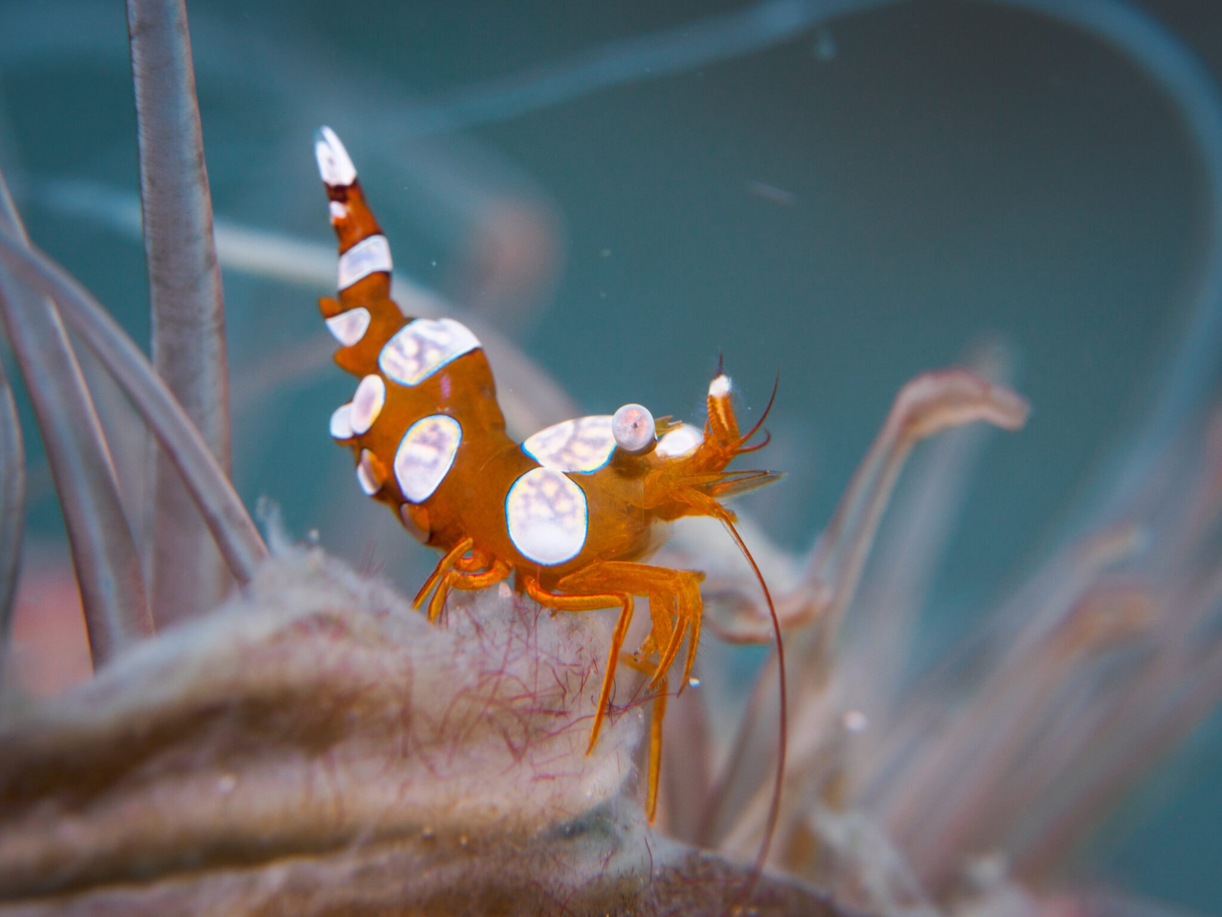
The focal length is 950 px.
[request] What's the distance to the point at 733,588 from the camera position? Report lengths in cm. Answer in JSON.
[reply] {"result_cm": 2.7}
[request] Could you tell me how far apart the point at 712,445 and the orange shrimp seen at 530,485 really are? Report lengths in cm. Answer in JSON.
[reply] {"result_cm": 0.5}
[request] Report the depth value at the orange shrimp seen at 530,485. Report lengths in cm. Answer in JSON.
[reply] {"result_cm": 2.4}
